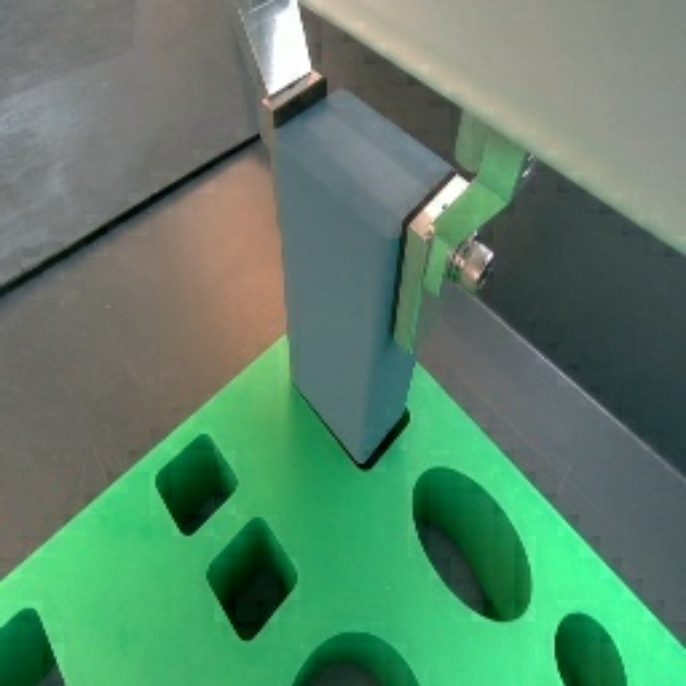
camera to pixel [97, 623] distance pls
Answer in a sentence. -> The camera is separated from pixel [97, 623] by 15.0 centimetres.
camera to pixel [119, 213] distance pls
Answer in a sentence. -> The camera is separated from pixel [119, 213] by 31.4 centimetres.
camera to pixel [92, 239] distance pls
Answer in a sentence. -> The camera is separated from pixel [92, 239] by 30.6 centimetres.
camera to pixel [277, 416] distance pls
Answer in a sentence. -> The camera is separated from pixel [277, 416] by 19.6 centimetres.
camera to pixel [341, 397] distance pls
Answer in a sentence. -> The camera is separated from pixel [341, 397] by 16.8 centimetres.
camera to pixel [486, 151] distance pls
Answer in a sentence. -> The camera is separated from pixel [486, 151] by 9.3 centimetres.
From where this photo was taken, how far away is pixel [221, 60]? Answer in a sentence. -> The camera sees pixel [221, 60] at a depth of 36.2 centimetres.
